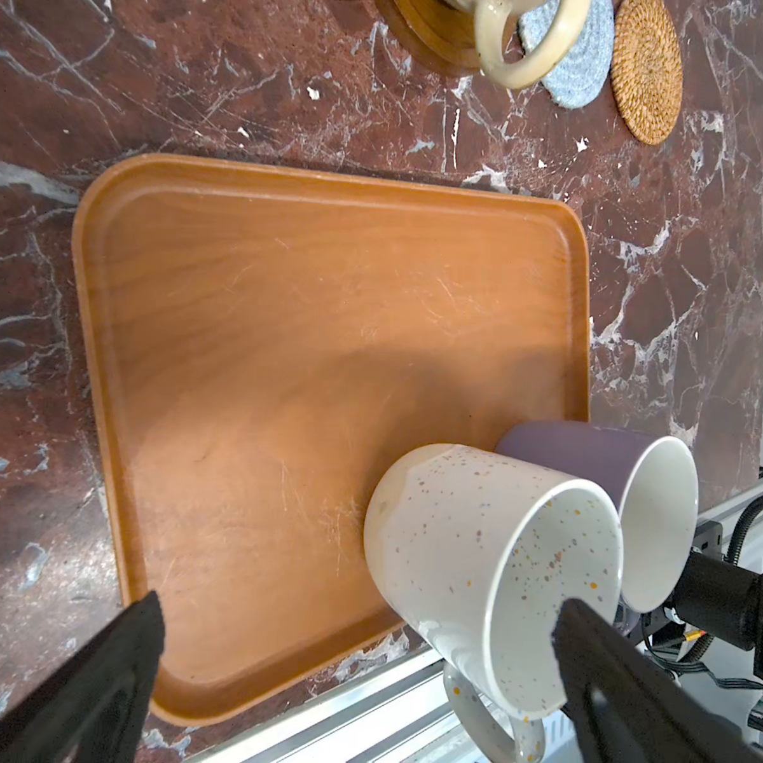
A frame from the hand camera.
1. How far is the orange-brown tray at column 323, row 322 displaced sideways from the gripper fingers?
Left 1.5 cm.
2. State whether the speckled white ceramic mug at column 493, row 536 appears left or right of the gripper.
Right.
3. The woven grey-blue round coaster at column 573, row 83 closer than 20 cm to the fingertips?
No.
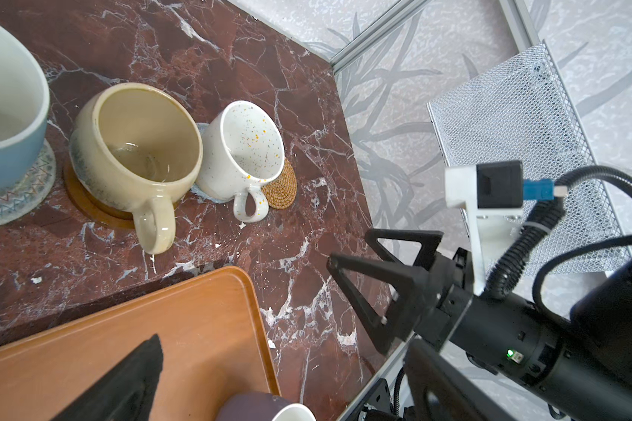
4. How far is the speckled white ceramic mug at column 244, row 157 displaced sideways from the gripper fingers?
Left 5.0 cm.
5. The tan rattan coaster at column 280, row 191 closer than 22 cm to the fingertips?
No.
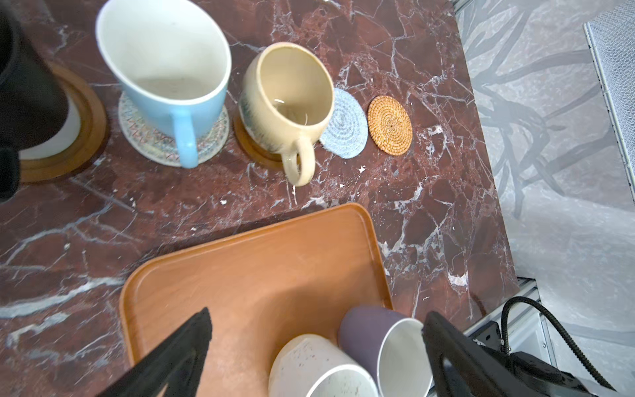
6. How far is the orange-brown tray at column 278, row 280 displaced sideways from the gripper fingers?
Left 4.5 cm.
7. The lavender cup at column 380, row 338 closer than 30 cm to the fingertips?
Yes.
